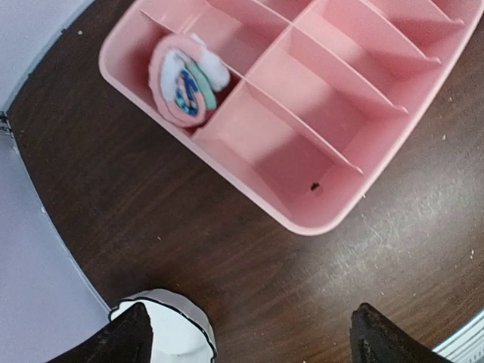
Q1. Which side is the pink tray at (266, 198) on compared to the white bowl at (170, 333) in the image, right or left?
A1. right

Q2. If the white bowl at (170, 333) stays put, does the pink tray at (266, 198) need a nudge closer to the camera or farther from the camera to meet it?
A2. farther

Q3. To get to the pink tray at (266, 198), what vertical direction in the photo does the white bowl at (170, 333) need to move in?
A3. up

